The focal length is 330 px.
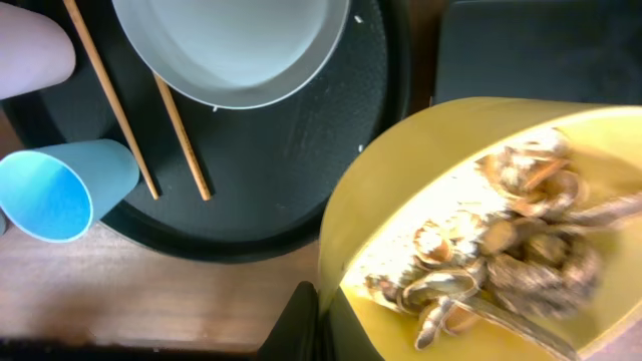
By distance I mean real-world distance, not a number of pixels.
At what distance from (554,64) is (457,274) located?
0.797 ft

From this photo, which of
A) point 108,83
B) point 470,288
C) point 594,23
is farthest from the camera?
point 108,83

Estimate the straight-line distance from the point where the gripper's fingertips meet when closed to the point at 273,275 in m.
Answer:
0.285

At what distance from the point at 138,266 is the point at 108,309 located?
3.45 inches

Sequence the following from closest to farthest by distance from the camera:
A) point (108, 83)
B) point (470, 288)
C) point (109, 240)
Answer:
point (470, 288), point (108, 83), point (109, 240)

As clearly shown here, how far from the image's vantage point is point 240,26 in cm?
27.3

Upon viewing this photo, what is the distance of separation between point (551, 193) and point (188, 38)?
0.285 metres

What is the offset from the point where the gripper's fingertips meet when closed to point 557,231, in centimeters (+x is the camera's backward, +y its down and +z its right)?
(-1.7, -1.7, 8.3)

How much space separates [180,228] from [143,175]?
66mm

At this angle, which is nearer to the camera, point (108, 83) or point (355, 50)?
point (355, 50)

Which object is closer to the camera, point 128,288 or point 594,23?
point 594,23

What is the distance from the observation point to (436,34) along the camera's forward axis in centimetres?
26.6

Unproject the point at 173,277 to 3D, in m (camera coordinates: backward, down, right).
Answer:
(-0.379, 0.114, -0.170)

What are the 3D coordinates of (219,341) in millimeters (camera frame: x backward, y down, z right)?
(-409, 204, -125)

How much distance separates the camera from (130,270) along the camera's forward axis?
15.01 inches

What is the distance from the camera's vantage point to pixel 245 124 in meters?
0.304

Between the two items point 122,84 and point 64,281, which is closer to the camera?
point 122,84

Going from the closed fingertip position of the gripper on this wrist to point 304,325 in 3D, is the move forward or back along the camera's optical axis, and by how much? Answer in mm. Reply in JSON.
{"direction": "back", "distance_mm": 27}

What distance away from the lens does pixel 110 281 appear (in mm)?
389

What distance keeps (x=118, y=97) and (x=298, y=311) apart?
0.314m

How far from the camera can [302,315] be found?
7.2 centimetres

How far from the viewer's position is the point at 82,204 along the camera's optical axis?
11.32 inches

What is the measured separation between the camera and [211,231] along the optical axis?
348 millimetres

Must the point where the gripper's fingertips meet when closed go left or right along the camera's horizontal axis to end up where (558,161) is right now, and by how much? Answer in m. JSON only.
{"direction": "right", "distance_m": 0.078}

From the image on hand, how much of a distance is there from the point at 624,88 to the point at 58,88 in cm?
49.9

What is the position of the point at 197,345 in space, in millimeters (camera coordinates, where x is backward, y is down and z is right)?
(-415, 213, -155)

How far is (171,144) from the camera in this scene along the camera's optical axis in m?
0.317
